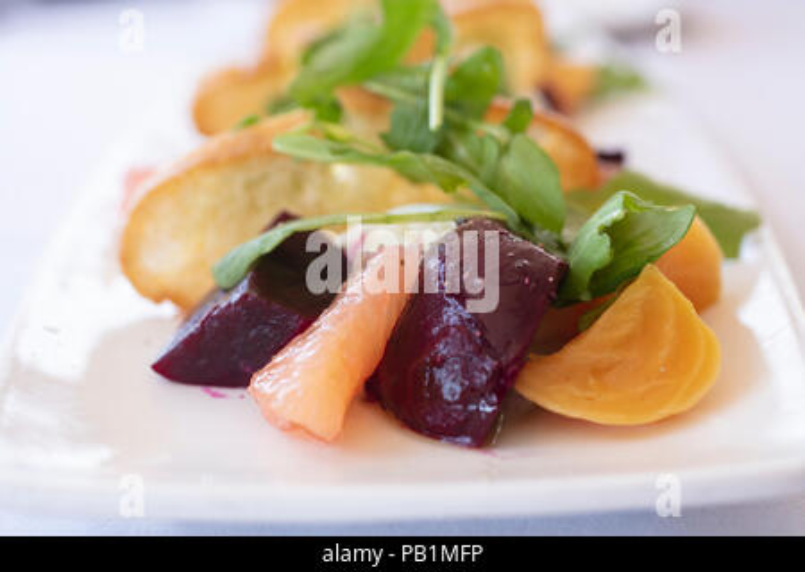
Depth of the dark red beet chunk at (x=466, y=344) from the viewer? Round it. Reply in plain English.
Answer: It's roughly 10in from the lens.
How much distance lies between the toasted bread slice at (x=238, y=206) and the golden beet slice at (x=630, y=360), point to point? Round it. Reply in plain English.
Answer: They're about 4in apart.
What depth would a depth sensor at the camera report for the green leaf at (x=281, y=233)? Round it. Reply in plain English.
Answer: The camera is 11in from the green leaf at (x=281, y=233).
